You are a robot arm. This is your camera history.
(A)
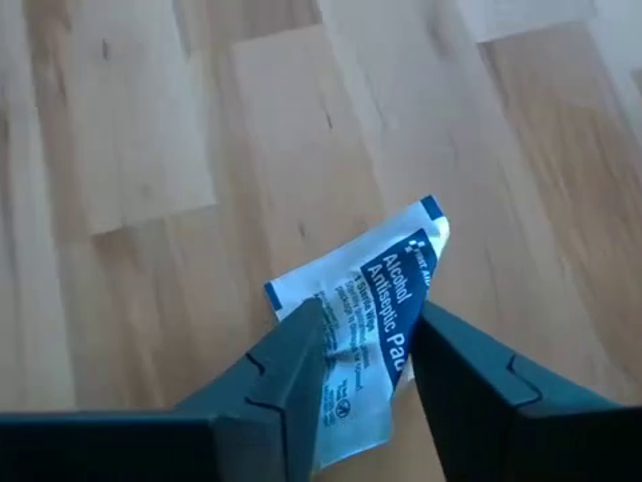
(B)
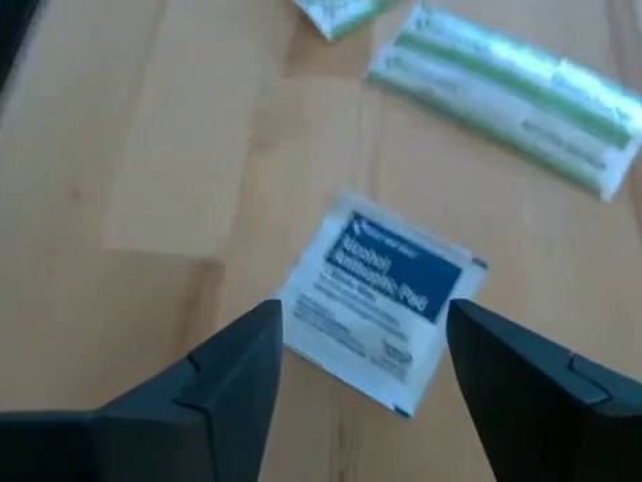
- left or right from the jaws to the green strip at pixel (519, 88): right
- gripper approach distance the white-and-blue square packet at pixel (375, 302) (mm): 13
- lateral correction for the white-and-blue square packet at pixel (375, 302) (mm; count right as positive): +2
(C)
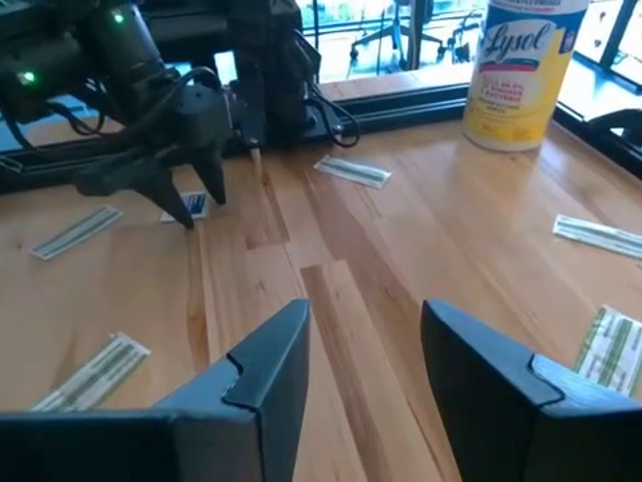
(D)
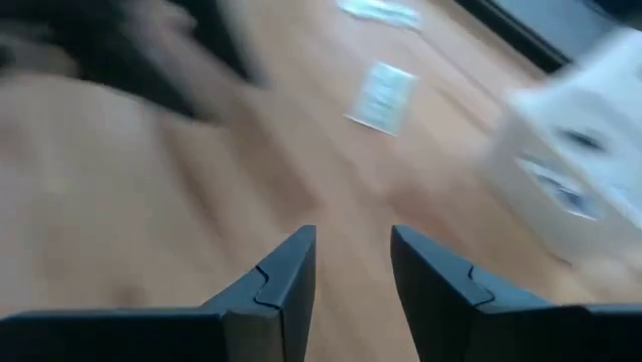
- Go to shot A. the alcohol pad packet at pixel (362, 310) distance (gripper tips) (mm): 16
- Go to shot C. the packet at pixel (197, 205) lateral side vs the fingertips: left
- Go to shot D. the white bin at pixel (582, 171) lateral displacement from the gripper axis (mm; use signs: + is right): +155
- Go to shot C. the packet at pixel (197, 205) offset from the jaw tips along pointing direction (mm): 366
